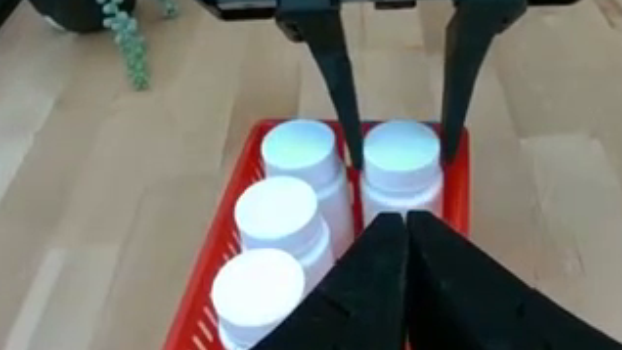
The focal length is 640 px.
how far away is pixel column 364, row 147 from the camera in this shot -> 30.3 cm
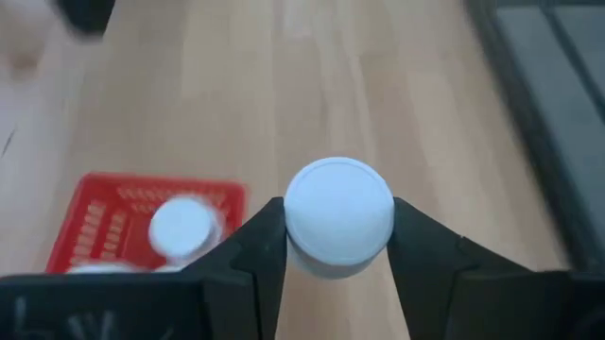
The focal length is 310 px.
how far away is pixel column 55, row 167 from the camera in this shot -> 26.4 cm
